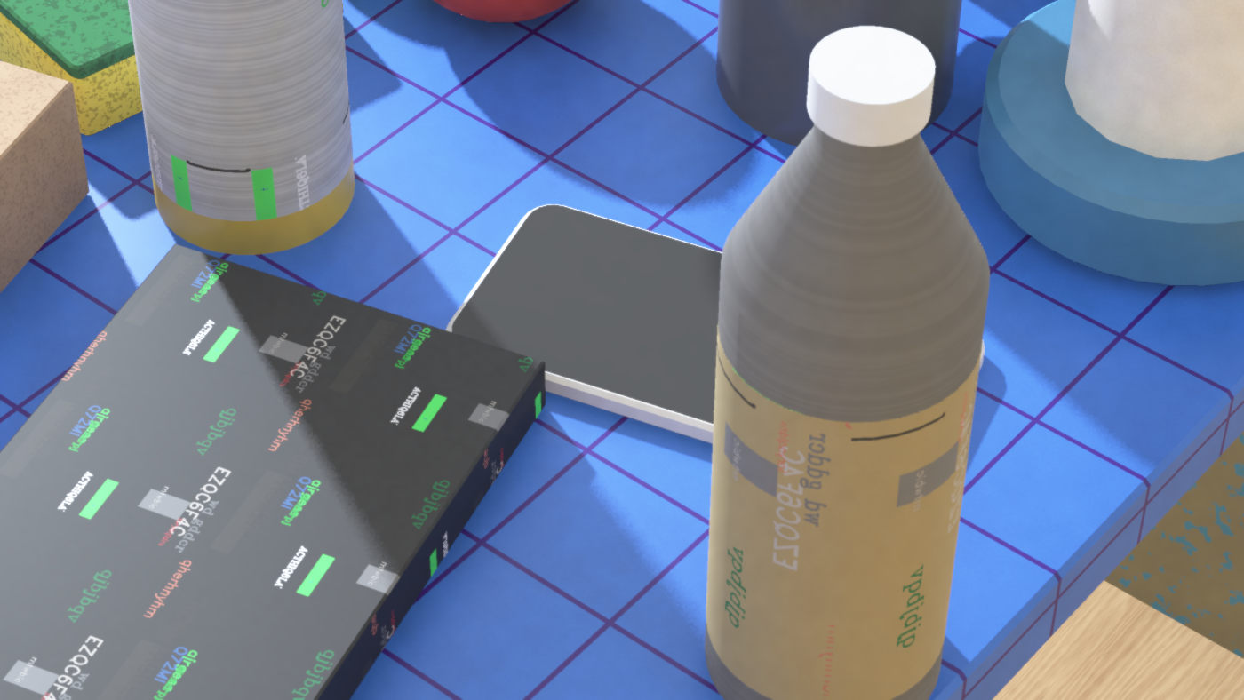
(1) Which is the closer of the two, the surface at <435, 414> or the surface at <873, 554>?
(A) the surface at <435, 414>
(B) the surface at <873, 554>
Solution: (B)
(2) Tell me which of the surface at <985, 368> and the bottle at <844, 396> sits nearer to the lens.
(A) the bottle at <844, 396>
(B) the surface at <985, 368>
Solution: (A)
(3) Distance between the surface at <435, 414> and the bottle at <844, 396> please
(A) 91 mm
(B) 196 mm
Solution: (B)
(4) Estimate depth: the surface at <165, 329>.
(A) 3109 mm
(B) 1692 mm
(C) 921 mm
Solution: (C)
(5) Quick one: depth of the surface at <536, 51>?
(A) 1544 mm
(B) 1055 mm
Solution: (B)
(6) Can you tell how far the surface at <368, 57> is from the camera?
(A) 529 mm
(B) 1052 mm
Solution: (B)
(7) Give me the range from the camera to the surface at <317, 542>.
(A) 471 mm
(B) 856 mm
Solution: (B)
